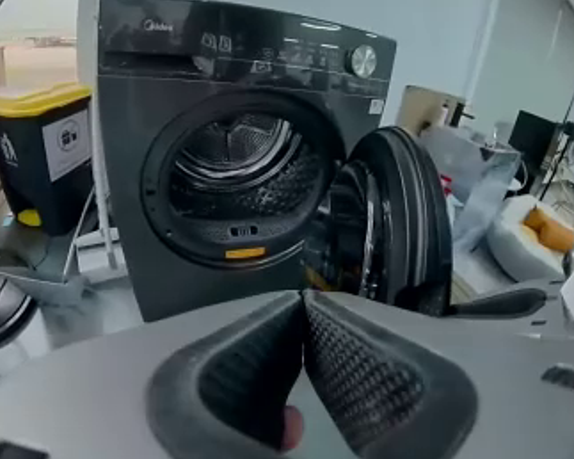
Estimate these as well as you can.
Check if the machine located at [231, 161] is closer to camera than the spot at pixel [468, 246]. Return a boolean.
True
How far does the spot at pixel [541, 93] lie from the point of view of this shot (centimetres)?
216.2 cm.
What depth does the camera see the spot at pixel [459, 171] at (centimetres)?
141.3 cm.
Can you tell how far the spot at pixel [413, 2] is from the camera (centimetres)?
107.8 cm.
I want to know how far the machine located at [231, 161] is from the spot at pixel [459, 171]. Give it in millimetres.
1421 mm.
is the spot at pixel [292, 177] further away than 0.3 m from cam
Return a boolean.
True
